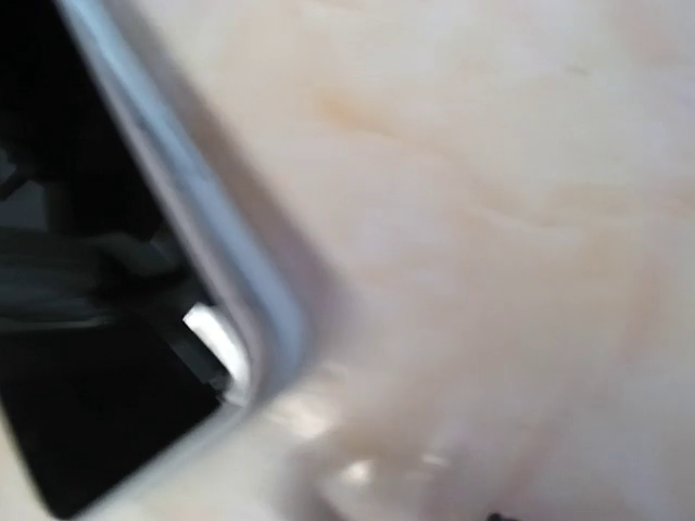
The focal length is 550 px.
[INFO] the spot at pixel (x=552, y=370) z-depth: 91 millimetres
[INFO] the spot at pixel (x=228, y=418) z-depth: 109 millimetres
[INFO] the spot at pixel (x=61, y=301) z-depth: 111 millimetres
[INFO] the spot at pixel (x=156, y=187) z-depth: 108 millimetres
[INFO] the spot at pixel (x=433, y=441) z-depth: 98 millimetres
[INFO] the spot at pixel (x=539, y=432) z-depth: 92 millimetres
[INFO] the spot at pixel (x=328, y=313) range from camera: 104 millimetres
